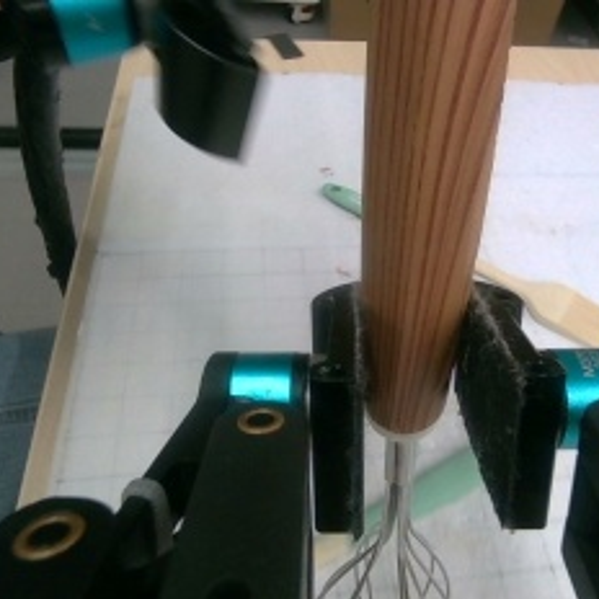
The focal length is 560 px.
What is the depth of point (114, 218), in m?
0.353
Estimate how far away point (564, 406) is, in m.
0.072
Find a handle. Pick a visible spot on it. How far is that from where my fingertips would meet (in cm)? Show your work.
Where the fingertips would meet: at (399, 341), depth ~ 11.2 cm
Handle: at (440, 40), depth ~ 7.1 cm
Forward = object depth - fingertip depth = 7.1 - 11.2 = -4.1 cm
Right of the fingertips ~ 0.2 cm
Down from the fingertips ~ -4.0 cm
Distance = sqrt(forward**2 + right**2 + down**2) = sqrt((-4.1)**2 + 0.2**2 + (-4.0)**2) = 5.7 cm
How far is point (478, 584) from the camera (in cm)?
23.8
